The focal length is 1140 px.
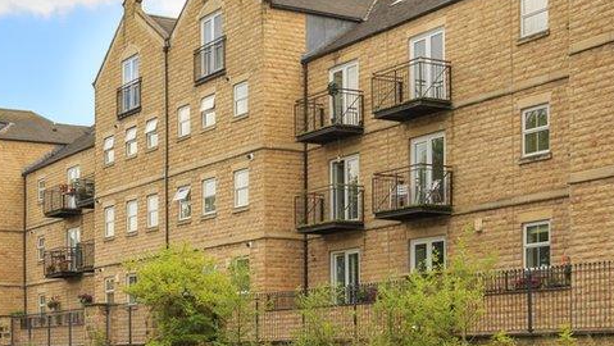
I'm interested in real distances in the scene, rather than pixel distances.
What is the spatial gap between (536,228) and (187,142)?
1375 centimetres

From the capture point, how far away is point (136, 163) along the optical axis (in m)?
39.6

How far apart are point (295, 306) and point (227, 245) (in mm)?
6874

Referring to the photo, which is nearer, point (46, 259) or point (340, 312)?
point (340, 312)

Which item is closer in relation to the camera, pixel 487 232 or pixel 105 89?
pixel 487 232

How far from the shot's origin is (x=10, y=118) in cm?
5554

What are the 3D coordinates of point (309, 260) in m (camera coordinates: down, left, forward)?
(2.54, -0.07, 32.99)

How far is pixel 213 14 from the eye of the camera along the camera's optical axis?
118 ft

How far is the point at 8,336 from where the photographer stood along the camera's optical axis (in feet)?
130

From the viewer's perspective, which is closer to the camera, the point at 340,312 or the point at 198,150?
the point at 340,312

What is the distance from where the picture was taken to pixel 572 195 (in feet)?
76.9

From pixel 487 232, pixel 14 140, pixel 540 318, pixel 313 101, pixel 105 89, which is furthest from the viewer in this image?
pixel 14 140

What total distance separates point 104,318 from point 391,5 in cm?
1251

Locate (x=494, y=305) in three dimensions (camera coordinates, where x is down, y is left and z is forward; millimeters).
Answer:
(2643, -3702, 22949)

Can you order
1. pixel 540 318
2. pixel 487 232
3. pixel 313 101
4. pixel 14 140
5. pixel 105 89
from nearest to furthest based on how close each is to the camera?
pixel 540 318, pixel 487 232, pixel 313 101, pixel 105 89, pixel 14 140

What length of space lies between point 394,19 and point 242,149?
19.5ft

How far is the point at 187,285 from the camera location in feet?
88.9

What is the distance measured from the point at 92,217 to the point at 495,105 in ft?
75.0

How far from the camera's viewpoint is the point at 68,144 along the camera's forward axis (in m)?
54.0

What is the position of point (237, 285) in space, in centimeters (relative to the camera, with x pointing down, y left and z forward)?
(282, 173, 2850)

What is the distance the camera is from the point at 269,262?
107 feet

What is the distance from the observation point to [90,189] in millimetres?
45428

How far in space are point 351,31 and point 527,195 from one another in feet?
30.1
